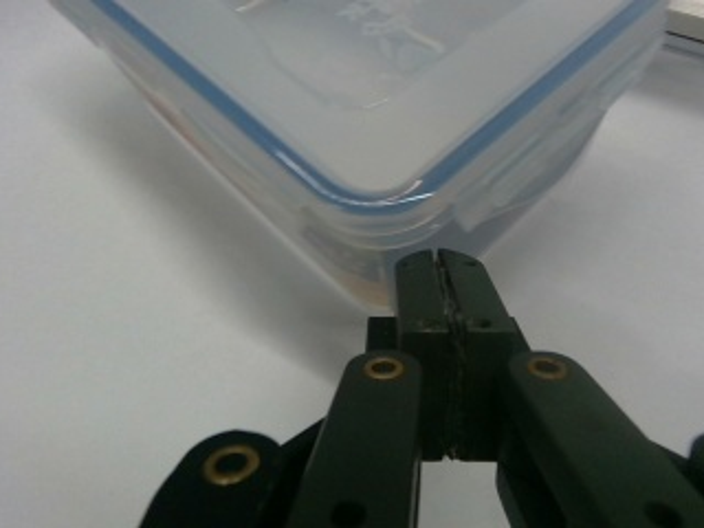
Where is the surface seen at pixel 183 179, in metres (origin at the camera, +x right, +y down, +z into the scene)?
(-0.068, -0.035, 0.203)

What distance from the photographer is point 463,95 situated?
11.0 cm

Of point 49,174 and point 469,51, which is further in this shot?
point 49,174

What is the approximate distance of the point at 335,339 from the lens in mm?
158

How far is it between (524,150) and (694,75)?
14.7 centimetres

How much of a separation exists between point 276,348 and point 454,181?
0.289 ft

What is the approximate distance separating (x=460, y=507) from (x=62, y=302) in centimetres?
15.3

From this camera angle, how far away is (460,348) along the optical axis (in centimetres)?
7.7

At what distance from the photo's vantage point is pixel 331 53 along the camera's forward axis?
231mm

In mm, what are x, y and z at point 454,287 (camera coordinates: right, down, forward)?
(19, 4, 88)

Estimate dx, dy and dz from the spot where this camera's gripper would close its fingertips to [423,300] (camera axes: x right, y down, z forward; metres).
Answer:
(-0.006, 0.000, -0.025)

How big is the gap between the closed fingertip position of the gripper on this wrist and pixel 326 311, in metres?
0.060

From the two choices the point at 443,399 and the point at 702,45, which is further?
the point at 702,45

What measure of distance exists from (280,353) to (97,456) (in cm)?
6.2

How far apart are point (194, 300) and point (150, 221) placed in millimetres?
43

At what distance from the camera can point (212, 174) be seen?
7.95 inches

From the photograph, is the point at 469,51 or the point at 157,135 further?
the point at 157,135

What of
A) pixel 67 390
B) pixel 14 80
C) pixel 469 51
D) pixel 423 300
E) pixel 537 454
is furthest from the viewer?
pixel 14 80

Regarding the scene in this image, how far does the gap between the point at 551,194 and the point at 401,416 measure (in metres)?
0.139

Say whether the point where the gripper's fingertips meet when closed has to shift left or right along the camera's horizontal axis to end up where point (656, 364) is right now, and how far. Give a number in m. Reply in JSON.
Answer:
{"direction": "right", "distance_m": 0.075}

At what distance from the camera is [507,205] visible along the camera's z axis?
0.359 feet

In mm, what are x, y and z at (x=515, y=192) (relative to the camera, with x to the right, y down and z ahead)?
(39, -17, 109)

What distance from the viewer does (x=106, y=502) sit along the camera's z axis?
0.476 ft

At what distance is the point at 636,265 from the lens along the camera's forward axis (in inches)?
6.11

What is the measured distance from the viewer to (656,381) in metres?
0.136

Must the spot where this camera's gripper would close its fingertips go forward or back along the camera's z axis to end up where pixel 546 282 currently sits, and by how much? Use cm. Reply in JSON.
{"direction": "forward", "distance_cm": 4.6}

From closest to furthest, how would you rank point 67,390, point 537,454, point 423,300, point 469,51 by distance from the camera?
point 537,454, point 423,300, point 469,51, point 67,390
